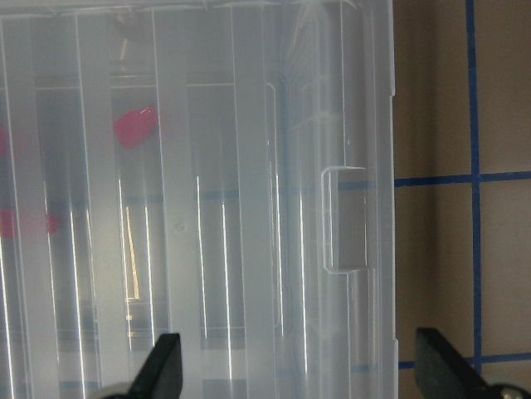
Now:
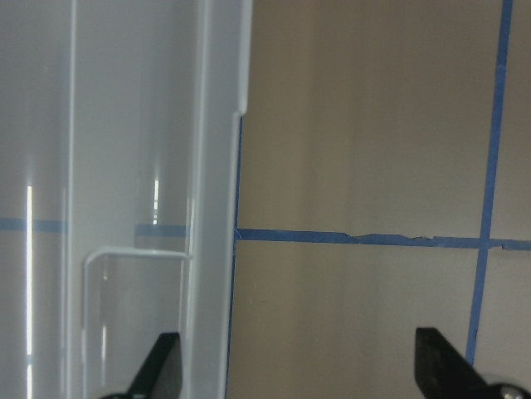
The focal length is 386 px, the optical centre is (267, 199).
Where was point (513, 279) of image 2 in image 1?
out of view
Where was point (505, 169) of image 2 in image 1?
out of view
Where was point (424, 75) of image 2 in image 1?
out of view
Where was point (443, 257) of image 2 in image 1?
out of view
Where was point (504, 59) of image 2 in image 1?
out of view
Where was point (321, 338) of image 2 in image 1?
out of view
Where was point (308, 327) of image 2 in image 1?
out of view
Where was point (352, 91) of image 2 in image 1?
out of view
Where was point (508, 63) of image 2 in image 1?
out of view
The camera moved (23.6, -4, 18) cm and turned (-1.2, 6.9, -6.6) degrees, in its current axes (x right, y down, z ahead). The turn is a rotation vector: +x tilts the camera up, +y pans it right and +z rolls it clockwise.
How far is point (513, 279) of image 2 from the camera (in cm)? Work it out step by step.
Match in image 1: out of view, so can't triangulate
Depth by eye ≈ 37.0 cm
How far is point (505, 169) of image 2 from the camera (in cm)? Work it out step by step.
Match in image 1: out of view, so can't triangulate
Depth by eye ≈ 35.7 cm
